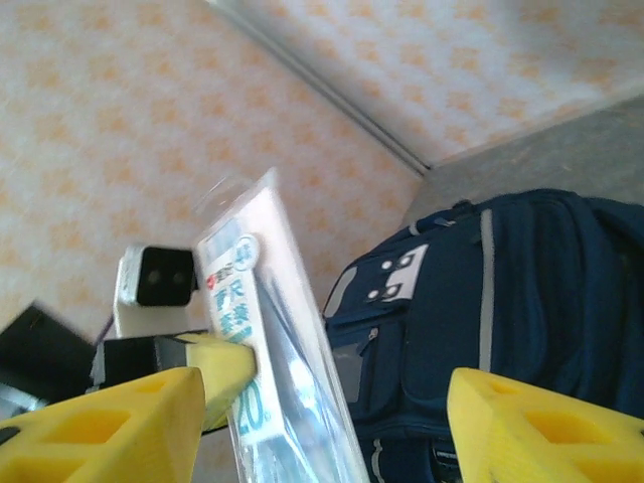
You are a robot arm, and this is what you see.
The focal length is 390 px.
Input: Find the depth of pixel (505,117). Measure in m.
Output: Approximately 0.709 metres
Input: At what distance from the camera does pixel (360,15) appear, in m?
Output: Approximately 0.681 metres
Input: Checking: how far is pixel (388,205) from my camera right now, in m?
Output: Approximately 0.928 metres
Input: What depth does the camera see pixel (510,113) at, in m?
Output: Approximately 0.693 metres
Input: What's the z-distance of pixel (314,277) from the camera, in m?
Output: Approximately 0.841 metres
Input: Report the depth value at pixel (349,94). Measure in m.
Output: Approximately 0.876 metres
